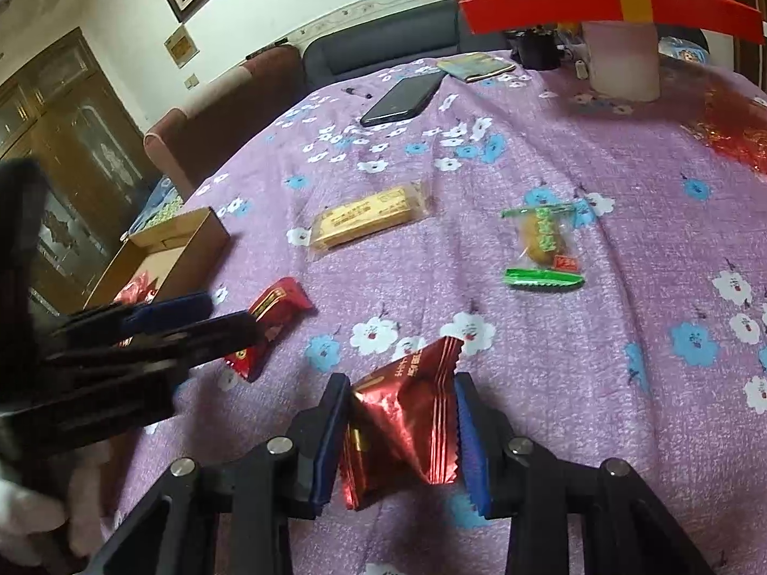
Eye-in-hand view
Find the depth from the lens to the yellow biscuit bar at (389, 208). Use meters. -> 0.217
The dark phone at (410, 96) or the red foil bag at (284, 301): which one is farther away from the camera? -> dark phone
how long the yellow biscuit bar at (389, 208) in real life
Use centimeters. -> 7.3
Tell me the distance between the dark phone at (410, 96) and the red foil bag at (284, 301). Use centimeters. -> 32.3
